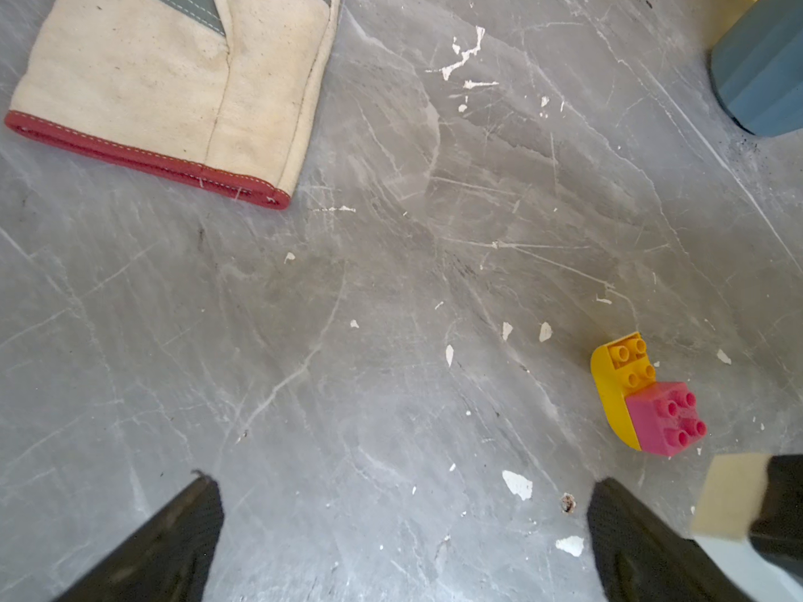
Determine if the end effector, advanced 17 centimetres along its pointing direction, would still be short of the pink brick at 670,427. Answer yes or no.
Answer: No
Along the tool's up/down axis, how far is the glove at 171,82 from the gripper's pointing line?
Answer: 8.6 centimetres up in the tool frame.
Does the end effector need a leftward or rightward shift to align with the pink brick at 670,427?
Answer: Pretty sure it's right.
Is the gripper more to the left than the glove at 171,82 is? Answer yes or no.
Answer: No
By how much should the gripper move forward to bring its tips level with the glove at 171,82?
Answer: Close to 15.9 centimetres.
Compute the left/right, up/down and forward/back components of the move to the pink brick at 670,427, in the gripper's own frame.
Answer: It's 15.8 centimetres right, 8.3 centimetres down and 10.0 centimetres forward.
